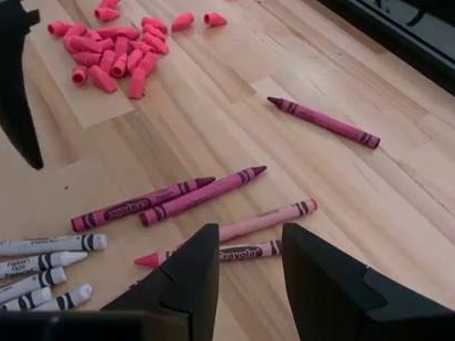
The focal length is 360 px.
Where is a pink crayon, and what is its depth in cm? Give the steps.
Pixel: (350, 132)
Opposite edges: (268, 97), (378, 144)
Size in pixels = sqrt((378 - 268)^2 + (144 - 97)^2) = 120 px
Actual size: about 9.1 cm
Depth = focal length * actual size / size in pixels = 360 * 9.1 / 120 = 27.3 cm
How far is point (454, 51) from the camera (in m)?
1.825
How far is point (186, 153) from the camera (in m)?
0.251
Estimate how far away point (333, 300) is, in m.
0.070
